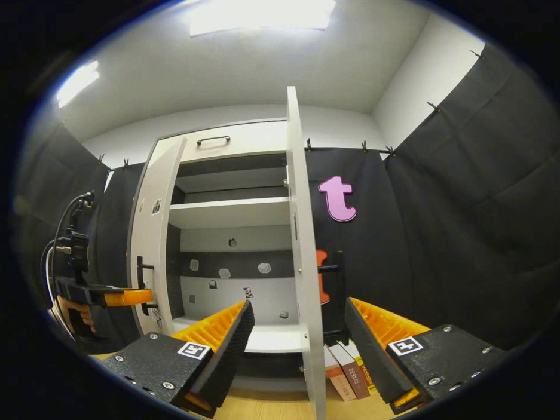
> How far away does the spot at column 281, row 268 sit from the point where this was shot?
73.1 cm
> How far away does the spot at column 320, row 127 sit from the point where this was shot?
179.2 cm
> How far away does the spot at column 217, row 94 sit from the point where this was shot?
172.4 cm
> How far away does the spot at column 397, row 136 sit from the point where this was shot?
145.2 cm
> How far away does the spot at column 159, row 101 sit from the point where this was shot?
163.8 cm
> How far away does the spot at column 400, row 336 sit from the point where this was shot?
6.8 cm
